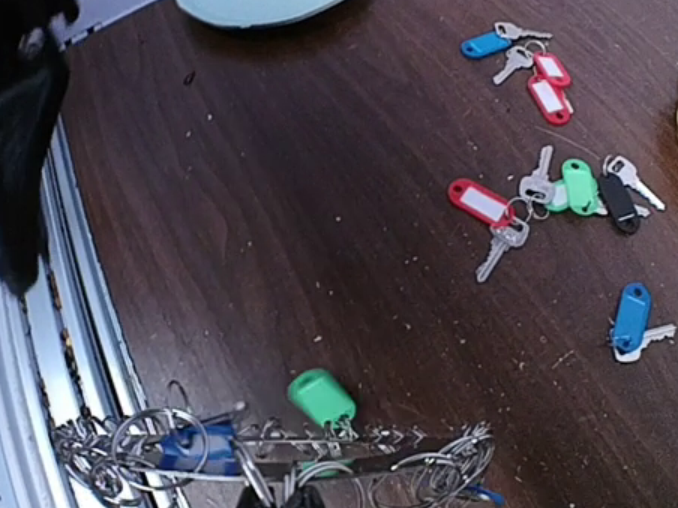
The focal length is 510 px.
(1) If the photo were cut vertically halfway between the green tag at <315, 391> and the blue-tagged key at <488, 44>, would the green tag at <315, 391> be on the right or left piece?
Solution: left
(2) Counting pixel rows from the top of the image, which of the blue-tagged key at <488, 44> or the green tag at <315, 391> has the higher row index?
Solution: the green tag
(3) With y measured downward from the top of the image, whose center has the higher y number, the green tag at <315, 391> or the blue tag at <635, 298>?
Solution: the green tag
(4) Of the right or left border of the picture, which does the blue tag at <635, 298> sit away from?
Solution: left
(5) Sorting detections by x descending, would the blue tag at <635, 298> come before or after an object sitting exactly at the image centre?
Solution: before
(6) Would moving the blue-tagged key at <488, 44> leftward in the camera view bring it horizontally closer to the green tag at <315, 391>?
Solution: yes
